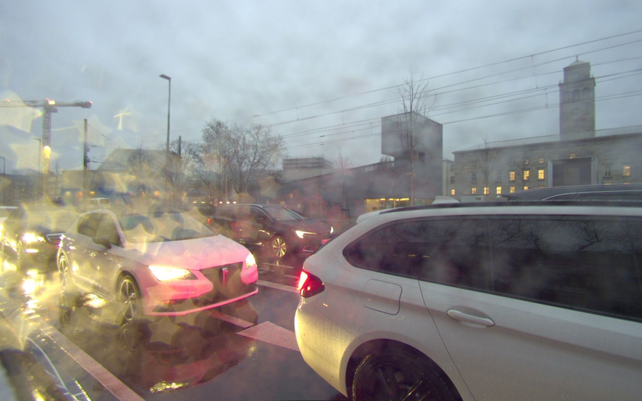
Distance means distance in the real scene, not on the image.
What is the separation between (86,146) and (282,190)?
30839 mm

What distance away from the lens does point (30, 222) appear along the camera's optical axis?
1060 centimetres

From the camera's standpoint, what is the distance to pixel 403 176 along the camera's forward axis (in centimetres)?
4318

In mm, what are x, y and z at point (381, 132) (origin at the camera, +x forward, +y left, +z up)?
(45378, -8886, 8894)

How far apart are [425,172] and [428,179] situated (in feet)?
4.07

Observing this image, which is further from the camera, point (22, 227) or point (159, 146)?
point (159, 146)

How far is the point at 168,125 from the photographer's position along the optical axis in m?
19.6

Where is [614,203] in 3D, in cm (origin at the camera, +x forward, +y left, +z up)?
(153, -137, -2)

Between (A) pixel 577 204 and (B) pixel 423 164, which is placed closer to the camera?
(A) pixel 577 204

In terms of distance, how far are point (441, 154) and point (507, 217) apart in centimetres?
5077

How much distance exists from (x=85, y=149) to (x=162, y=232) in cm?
3493

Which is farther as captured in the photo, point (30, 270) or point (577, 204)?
point (30, 270)

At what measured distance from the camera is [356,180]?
4805 centimetres

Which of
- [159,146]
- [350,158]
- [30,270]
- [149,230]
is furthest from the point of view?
[159,146]

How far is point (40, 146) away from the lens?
38.2 m

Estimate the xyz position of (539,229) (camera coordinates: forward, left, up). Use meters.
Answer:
(1.73, -1.16, -0.15)

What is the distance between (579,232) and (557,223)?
0.34 ft

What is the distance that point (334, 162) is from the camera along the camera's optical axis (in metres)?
26.3

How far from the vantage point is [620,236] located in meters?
1.53

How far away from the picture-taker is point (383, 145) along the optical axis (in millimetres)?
45128

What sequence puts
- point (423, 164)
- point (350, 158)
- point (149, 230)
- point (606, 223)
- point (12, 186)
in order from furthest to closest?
point (12, 186)
point (423, 164)
point (350, 158)
point (149, 230)
point (606, 223)

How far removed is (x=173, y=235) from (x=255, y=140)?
7491cm

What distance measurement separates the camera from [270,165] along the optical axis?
79.5 m
